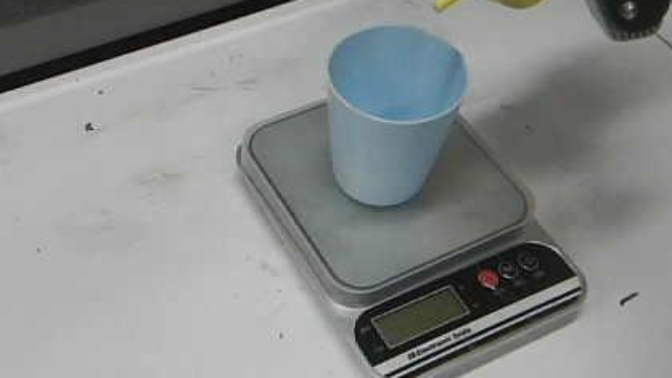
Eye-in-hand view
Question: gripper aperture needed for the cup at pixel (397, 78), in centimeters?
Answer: 6.8 centimeters

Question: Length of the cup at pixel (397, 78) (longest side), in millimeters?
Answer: 99 millimeters

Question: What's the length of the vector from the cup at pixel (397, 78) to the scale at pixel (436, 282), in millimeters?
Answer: 120 millimeters

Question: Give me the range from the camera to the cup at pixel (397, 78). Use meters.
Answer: 0.458 meters

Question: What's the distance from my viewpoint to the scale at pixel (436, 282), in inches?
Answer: 18.0 inches

